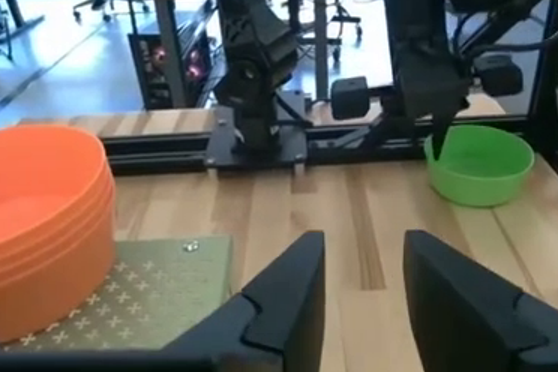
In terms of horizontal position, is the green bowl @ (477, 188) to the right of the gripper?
Yes
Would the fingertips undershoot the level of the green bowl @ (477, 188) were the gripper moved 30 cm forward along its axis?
Yes
